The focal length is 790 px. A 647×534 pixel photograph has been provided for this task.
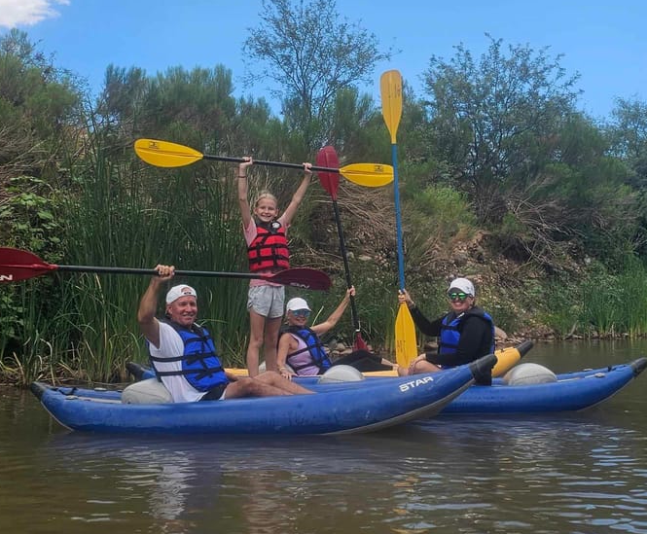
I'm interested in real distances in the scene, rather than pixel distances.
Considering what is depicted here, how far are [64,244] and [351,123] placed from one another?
5.41 meters

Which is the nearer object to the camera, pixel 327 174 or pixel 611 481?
pixel 611 481

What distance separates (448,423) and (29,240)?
394 centimetres

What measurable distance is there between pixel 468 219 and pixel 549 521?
1032 cm

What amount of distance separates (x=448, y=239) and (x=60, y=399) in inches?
322

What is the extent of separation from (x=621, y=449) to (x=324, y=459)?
1.48 metres

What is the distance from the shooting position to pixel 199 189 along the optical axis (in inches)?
278

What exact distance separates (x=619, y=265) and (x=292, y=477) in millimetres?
13409

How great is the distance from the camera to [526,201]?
14.9 m

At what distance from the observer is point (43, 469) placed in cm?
367

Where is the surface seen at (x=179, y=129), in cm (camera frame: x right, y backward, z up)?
(-169, -924, 161)

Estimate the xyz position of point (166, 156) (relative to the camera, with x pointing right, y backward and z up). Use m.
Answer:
(-1.25, -6.29, 0.89)

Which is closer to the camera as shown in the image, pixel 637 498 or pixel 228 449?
pixel 637 498

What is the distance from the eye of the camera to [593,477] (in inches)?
133

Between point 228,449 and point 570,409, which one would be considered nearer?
point 228,449

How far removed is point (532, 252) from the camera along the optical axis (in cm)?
1479

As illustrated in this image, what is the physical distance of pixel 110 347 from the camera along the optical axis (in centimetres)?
623

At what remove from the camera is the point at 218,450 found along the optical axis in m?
4.04

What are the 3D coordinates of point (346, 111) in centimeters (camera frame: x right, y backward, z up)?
(33, -1113, 220)

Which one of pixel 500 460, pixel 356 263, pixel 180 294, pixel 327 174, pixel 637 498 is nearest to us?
pixel 637 498

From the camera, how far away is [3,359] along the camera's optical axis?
6.42 meters

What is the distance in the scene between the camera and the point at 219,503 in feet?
9.85

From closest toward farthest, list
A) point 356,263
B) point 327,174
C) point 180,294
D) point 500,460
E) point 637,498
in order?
point 637,498
point 500,460
point 180,294
point 327,174
point 356,263
